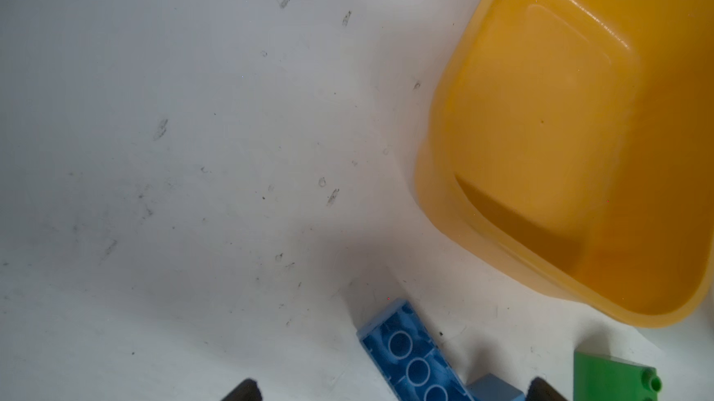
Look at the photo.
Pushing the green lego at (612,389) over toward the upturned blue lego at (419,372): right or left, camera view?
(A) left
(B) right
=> A
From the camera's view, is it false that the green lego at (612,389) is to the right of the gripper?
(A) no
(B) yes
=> A
